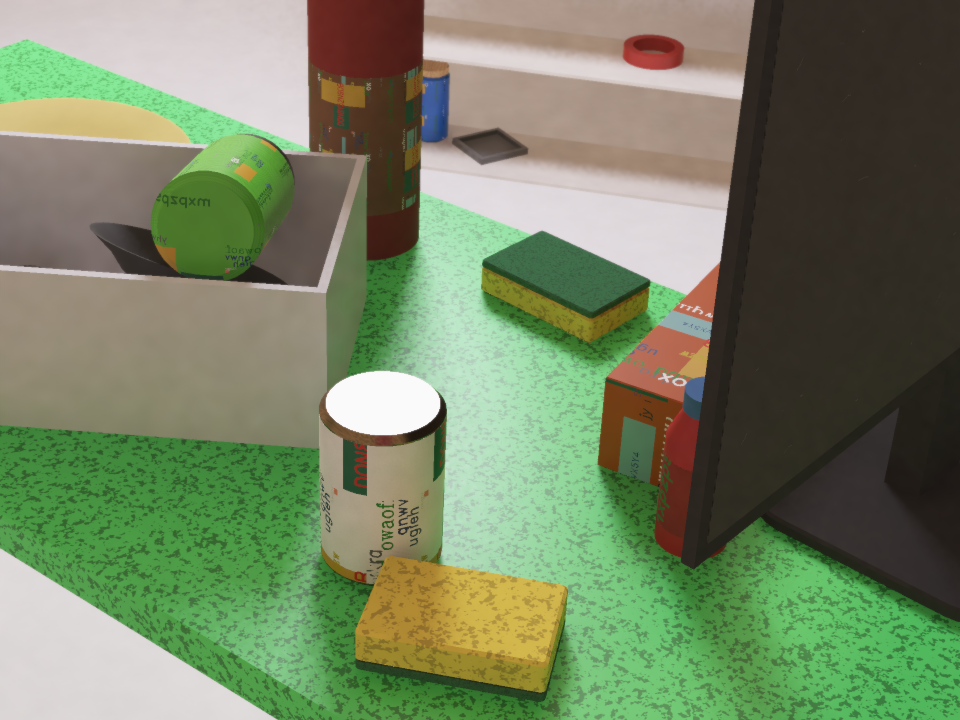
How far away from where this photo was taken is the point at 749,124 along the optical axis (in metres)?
0.714

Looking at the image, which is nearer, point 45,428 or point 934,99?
point 934,99

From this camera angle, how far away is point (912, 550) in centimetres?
104.4

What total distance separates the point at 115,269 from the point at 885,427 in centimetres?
58.1

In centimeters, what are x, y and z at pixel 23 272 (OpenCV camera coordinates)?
(-28.8, -5.5, 107.0)

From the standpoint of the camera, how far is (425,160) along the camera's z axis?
125.44 inches

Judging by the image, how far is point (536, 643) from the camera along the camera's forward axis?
93.1 centimetres

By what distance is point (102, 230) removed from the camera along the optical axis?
3.867 ft

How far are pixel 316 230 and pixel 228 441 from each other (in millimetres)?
204

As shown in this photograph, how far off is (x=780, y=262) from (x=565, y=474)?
0.363 m

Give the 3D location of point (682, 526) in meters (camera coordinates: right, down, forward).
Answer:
(0.123, 0.101, 1.033)

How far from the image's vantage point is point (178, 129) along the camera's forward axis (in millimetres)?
1486

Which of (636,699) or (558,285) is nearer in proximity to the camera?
(636,699)

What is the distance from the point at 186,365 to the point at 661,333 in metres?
0.314

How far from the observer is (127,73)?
349.0 cm

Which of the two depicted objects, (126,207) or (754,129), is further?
(126,207)

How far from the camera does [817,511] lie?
1074mm
